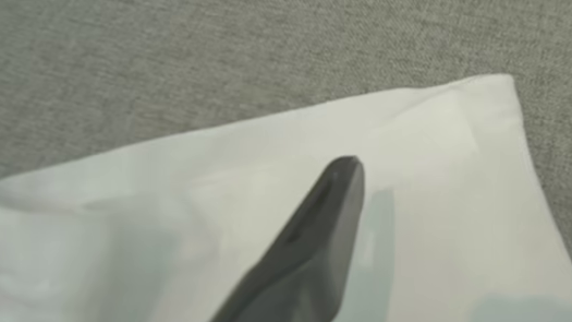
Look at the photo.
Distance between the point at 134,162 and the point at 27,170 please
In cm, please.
3.0 centimetres

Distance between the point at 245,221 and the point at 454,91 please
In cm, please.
6.4 centimetres

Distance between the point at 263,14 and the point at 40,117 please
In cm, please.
6.5 centimetres

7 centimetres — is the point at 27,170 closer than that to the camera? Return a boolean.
false

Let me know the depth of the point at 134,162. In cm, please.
15.1 centimetres

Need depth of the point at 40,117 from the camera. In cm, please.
16.8 centimetres

